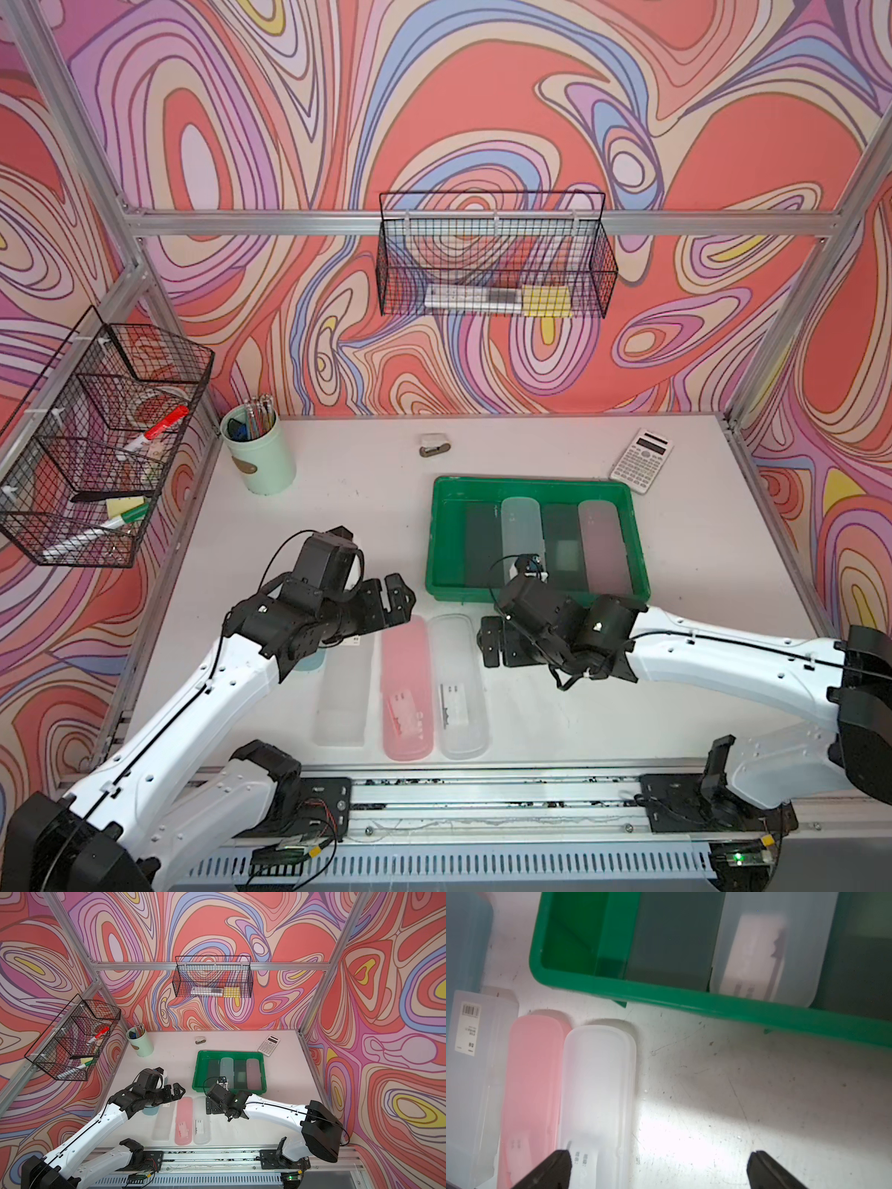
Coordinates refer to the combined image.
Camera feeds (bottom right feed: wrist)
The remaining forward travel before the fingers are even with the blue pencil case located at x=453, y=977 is 181 millimeters.
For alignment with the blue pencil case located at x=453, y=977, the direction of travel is left.
